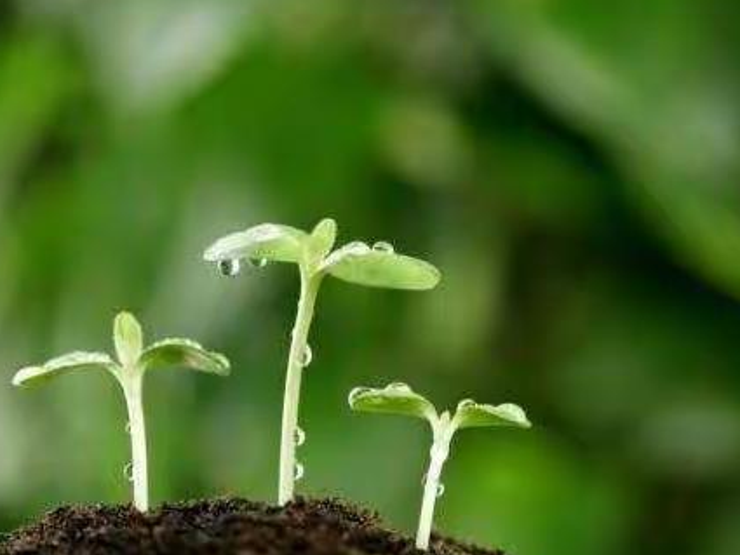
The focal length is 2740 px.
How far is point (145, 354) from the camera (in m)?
0.491
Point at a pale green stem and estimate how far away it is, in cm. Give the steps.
Position in the image: (295, 383)
Endpoints: (281, 505), (305, 272)
Apparent span = √((305 - 281)² + (505 - 272)²) = 234 px
True span ≈ 4.1 cm
Depth = focal length × true span / apparent span = 2740 × 4.1 / 234 = 48.0 cm
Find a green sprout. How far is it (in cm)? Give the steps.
Position in the image: (312, 275)
Endpoints: (281, 505), (329, 220)
Apparent span = √((329 - 281)² + (505 - 220)²) = 289 px
True span ≈ 5.0 cm
Depth = focal length × true span / apparent span = 2740 × 5.0 / 289 = 47.4 cm
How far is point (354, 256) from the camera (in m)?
0.473
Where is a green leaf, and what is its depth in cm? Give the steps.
Position in the image: (380, 267)
Endpoints: (326, 258), (439, 277)
Apparent span = √((439 - 326)² + (277 - 258)²) = 115 px
True span ≈ 2.0 cm
Depth = focal length × true span / apparent span = 2740 × 2.0 / 115 = 47.7 cm
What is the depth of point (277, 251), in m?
0.476
